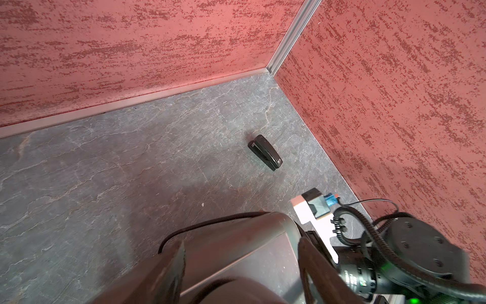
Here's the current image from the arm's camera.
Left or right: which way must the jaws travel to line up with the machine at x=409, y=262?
right
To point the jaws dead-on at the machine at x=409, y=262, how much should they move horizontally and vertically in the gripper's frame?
18.3 cm right and 9.7 cm down
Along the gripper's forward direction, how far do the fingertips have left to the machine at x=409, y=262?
5.2 cm
